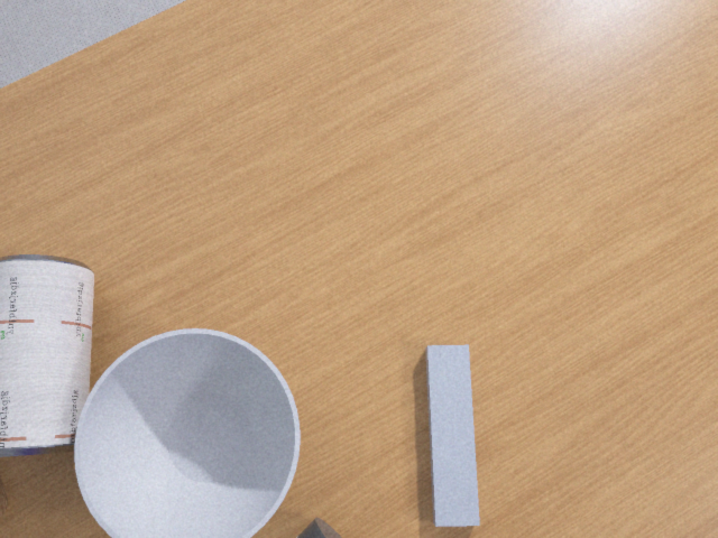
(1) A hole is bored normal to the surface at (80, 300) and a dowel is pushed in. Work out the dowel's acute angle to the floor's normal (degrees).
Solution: about 74°
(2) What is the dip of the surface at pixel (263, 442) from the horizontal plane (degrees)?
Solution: about 48°
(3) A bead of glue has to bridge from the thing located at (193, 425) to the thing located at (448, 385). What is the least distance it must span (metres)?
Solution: about 0.092 metres
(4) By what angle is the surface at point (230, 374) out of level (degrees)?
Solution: about 51°
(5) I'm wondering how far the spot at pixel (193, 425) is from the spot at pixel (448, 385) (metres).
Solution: about 0.175 metres
